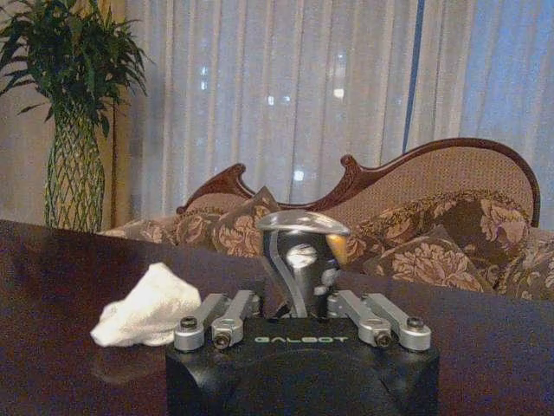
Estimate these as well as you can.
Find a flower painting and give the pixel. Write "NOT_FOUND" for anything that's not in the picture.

NOT_FOUND

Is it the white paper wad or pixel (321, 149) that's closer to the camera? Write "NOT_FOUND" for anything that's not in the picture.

The white paper wad.

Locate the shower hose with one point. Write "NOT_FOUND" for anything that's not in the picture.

NOT_FOUND

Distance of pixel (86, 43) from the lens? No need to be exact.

1.7 m.

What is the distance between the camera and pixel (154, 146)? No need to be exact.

2.6 m.

